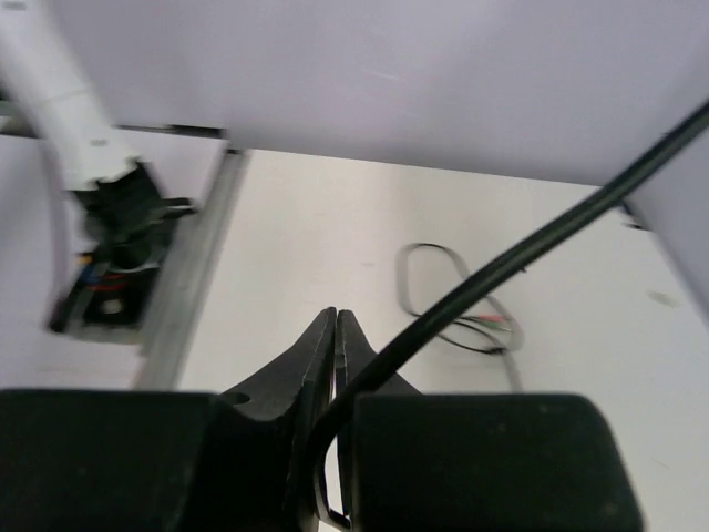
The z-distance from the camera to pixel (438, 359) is 52.7 cm.
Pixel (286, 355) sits 10.1 cm from the camera.
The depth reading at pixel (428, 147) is 80.4 cm.
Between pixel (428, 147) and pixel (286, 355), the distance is 76.2 cm.
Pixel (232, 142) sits 79.0 cm from the camera.
